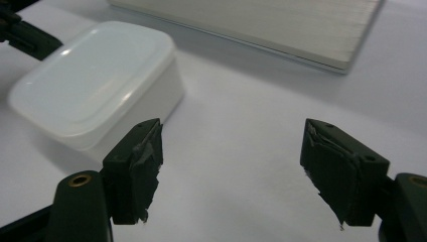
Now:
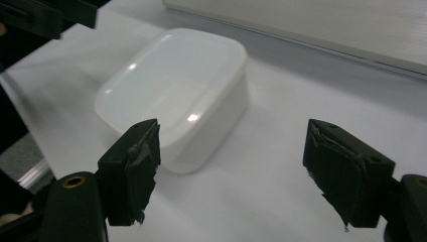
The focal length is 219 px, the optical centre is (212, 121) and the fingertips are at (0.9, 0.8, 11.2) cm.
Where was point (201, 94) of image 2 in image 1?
[126, 82]
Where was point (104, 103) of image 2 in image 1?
[23, 95]
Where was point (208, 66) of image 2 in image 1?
[136, 55]
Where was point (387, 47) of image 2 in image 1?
[304, 44]
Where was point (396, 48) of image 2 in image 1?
[312, 45]
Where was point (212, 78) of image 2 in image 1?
[139, 66]
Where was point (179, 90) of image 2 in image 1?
[106, 78]
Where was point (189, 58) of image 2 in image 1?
[118, 49]
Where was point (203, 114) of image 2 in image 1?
[128, 100]
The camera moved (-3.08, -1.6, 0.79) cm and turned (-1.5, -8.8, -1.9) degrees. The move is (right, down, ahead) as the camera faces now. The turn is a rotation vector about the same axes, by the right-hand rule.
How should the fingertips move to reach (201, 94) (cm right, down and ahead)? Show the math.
Match in image 1: (126, 82)
Lens distortion: small
Without the rotation = (126, 82) rotated by (1.5, 8.8, 1.9) degrees = (164, 76)
Shift in x = 164 - 201 = -37 px
Pixels from centre = 164 - 212 = -48 px
Depth = (focal length * move right - pixels from centre * move ahead) / shift = (219 * (-3.08) - (-48) * 0.79) / (-37) = (-674.52 - (-37.92)) / (-37) = -636.6 / (-37) = 17.2 cm
Right of the camera = (x - centre x) * depth / focal length = (201 - 212) * 17.2 / 219 = -0.9 cm
Down from the camera = (y - centre y) * depth / focal length = (94 - 121) * 17.2 / 219 = -2.1 cm
From the fingertips = (right, down, depth) - fingertips = (-0.9, -2.1, 17.2) - (0.9, 0.8, 11.2) = (-1.8, -2.9, 6.0) cm
Between the fingers? no
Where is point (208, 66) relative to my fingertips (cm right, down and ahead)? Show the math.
Match in image 1: (136, 55)
Lens distortion: small
Without the rotation = (136, 55) rotated by (1.5, 8.8, 1.9) degrees = (174, 50)
Shift in x = 174 - 208 = -34 px
Pixels from centre = 174 - 212 = -38 px
Depth = (focal length * move right - pixels from centre * move ahead) / shift = (219 * (-3.08) - (-38) * 0.79) / (-34) = (-674.52 - (-30.02)) / (-34) = -644.5 / (-34) = 19.0 cm
Right of the camera = (x - centre x) * depth / focal length = (208 - 212) * 19.0 / 219 = -0.3 cm
Down from the camera = (y - centre y) * depth / focal length = (66 - 121) * 19.0 / 219 = -4.8 cm
From the fingertips = (right, down, depth) - fingertips = (-0.3, -4.8, 19.0) - (0.9, 0.8, 11.2) = (-1.2, -5.6, 7.8) cm
Between the fingers? no
